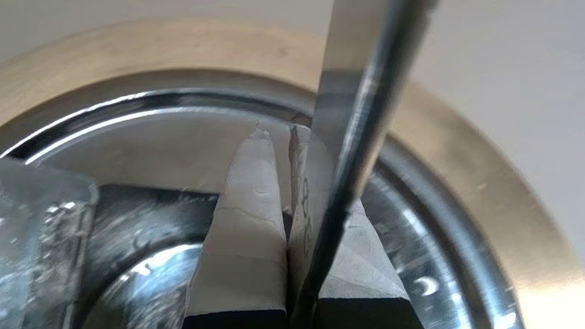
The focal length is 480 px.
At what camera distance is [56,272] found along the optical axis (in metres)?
0.166

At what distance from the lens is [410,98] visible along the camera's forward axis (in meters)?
0.218

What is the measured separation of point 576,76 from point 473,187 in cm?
9.1

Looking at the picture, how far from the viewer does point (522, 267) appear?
194 mm

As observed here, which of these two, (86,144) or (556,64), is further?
(556,64)

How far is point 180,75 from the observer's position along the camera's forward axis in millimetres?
209

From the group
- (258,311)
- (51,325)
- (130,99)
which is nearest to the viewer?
(258,311)

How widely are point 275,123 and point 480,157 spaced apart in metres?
0.088

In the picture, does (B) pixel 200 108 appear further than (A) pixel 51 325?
Yes

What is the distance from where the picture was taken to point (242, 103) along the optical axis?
208 mm

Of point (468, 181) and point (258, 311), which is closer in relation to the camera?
point (258, 311)

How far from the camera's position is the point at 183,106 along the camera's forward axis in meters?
0.205

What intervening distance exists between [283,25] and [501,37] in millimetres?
109

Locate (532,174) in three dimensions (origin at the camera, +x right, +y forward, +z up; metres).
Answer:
(0.104, 0.222, -0.005)

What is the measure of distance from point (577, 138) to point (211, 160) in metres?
0.166

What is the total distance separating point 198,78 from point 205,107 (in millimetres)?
14

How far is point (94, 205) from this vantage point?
18.2 centimetres

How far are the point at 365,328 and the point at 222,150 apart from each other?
0.438ft

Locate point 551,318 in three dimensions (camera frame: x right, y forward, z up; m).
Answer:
(0.096, 0.187, -0.057)

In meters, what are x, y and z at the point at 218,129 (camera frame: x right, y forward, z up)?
(-0.032, 0.204, 0.015)

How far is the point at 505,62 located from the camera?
246 mm

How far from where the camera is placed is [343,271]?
0.291ft

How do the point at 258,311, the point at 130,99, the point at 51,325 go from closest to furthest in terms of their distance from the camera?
the point at 258,311 < the point at 51,325 < the point at 130,99
